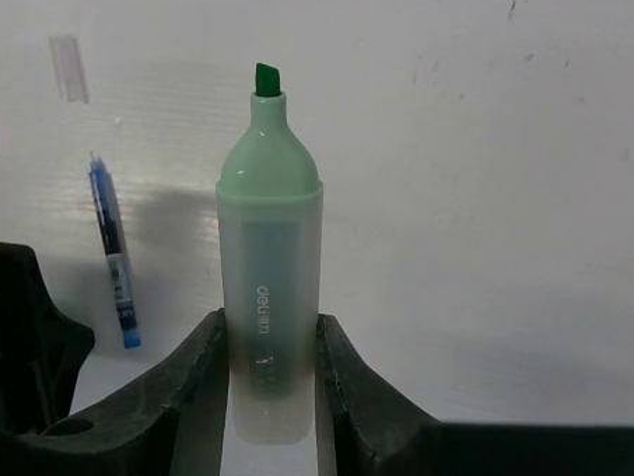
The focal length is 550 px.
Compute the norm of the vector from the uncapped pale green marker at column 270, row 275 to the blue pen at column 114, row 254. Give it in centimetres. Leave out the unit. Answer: 23.6
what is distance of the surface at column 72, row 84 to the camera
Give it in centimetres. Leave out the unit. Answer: 34.1
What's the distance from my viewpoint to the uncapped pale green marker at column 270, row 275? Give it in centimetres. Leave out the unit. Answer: 12.3
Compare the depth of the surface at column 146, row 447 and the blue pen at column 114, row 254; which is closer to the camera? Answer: surface at column 146, row 447
